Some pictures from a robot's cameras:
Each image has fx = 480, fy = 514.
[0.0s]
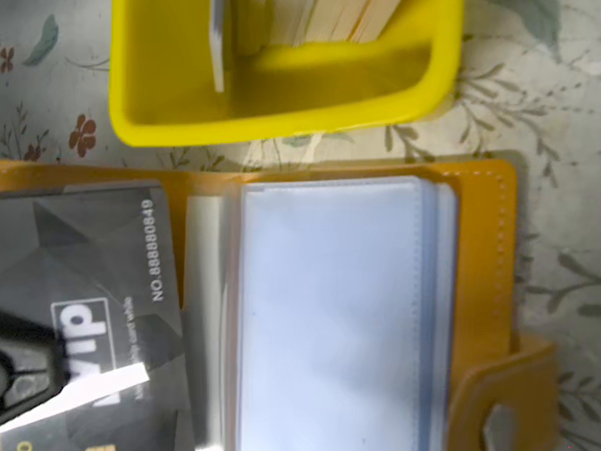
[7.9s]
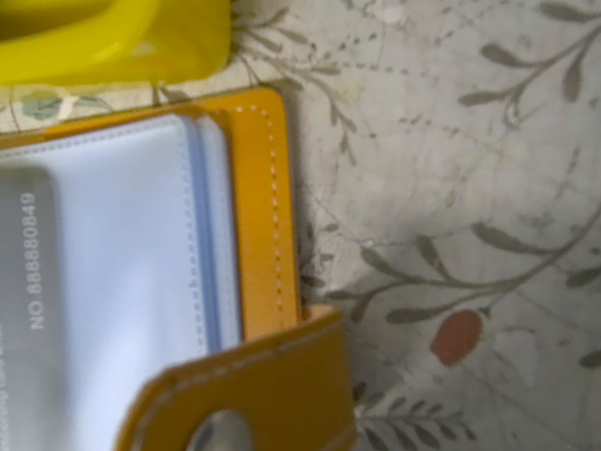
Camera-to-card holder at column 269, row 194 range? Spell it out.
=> nine centimetres
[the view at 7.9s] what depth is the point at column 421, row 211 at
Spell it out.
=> nine centimetres
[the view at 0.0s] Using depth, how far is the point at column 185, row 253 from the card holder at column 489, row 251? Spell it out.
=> ten centimetres
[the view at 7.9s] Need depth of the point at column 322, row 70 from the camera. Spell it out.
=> ten centimetres
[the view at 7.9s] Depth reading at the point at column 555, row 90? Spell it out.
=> eight centimetres
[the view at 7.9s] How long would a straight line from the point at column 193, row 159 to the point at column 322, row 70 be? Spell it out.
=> three centimetres
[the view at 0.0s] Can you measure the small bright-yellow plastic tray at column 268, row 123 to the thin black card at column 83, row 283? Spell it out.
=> seven centimetres
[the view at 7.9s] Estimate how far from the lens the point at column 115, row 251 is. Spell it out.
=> ten centimetres
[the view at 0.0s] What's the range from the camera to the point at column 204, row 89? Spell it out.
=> sixteen centimetres
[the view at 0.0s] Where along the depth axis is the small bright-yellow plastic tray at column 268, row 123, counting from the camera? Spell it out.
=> eleven centimetres
